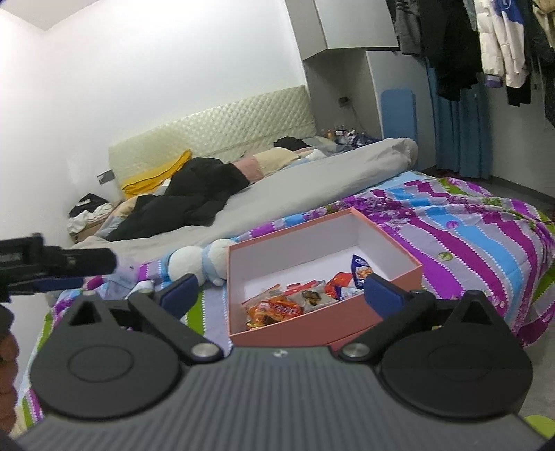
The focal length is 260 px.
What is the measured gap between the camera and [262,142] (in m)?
2.103

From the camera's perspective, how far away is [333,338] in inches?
15.25

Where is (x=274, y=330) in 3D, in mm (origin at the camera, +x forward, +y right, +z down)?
(357, -11, 174)

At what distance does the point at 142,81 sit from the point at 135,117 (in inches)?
12.38

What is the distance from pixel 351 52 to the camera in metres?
1.847

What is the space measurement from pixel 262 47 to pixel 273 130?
0.782 meters

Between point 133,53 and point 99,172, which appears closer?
point 133,53

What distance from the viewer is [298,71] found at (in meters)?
2.089

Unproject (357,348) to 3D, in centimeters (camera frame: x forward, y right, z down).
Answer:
(5.7, 1.9, 3.4)

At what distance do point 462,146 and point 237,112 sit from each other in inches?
81.03

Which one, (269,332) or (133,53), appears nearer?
(269,332)

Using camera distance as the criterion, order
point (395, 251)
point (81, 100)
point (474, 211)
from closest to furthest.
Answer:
point (395, 251) < point (474, 211) < point (81, 100)

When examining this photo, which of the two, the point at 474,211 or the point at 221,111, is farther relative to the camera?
the point at 221,111

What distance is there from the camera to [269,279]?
653 millimetres

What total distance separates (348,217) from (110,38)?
95.62 inches

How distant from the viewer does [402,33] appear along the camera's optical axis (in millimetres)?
1203

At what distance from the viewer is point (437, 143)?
2201 mm

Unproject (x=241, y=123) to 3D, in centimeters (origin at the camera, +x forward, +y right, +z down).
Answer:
(201.8, -33.1, -74.3)

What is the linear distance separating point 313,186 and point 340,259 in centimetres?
41.1

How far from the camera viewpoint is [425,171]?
227.5 cm

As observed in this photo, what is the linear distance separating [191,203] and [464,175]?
2.376m

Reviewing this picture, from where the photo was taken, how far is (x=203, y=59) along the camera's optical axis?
5.983ft

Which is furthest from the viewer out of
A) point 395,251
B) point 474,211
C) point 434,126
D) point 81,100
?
point 434,126
